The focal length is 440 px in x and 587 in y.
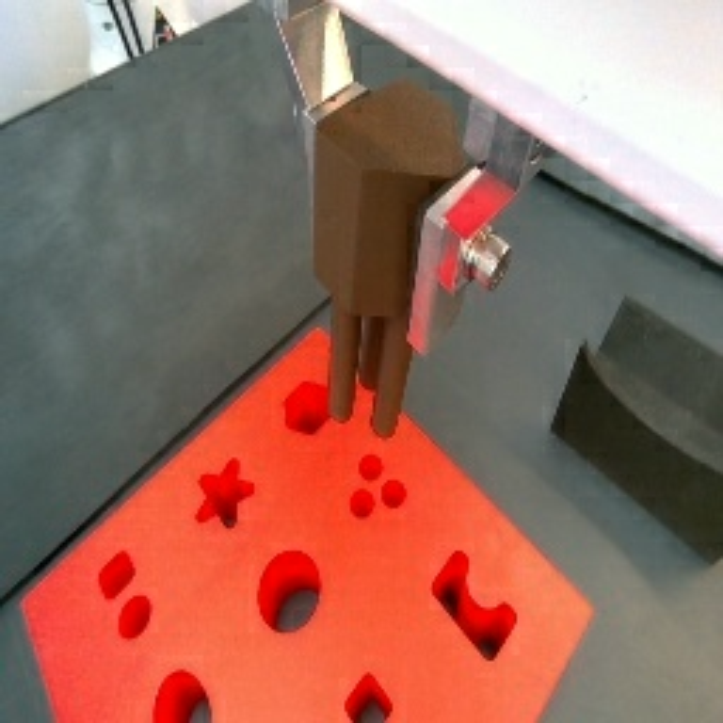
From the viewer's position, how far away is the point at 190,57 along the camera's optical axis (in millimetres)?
369

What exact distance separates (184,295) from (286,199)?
0.114 meters

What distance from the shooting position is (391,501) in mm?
291

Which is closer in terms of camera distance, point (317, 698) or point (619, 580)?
point (317, 698)

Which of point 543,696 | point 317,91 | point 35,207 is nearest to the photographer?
point 317,91

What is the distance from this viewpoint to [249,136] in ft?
1.286

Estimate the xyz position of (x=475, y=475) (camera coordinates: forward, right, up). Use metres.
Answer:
(0.333, 0.093, -0.063)

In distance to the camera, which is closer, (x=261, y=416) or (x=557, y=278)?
(x=261, y=416)

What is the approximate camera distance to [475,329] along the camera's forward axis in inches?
15.97

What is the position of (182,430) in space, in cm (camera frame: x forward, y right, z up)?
(36.7, -14.2, -4.1)

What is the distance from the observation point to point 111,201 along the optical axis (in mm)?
339

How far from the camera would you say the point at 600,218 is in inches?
18.54

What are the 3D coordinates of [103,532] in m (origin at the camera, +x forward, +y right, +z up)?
(0.275, -0.157, -0.079)

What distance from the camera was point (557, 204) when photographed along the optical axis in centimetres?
48.8

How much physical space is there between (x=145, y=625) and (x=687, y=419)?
1.309 ft

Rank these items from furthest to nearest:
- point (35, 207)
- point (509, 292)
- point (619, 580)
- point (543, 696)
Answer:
point (509, 292), point (35, 207), point (619, 580), point (543, 696)

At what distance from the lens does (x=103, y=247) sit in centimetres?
33.6

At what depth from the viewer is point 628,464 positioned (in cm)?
30.4

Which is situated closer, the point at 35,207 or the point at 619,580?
the point at 619,580

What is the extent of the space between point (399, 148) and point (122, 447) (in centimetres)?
30.0

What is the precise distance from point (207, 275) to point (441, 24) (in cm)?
32.6

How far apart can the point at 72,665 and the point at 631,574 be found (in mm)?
341

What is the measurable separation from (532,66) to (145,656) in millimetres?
267
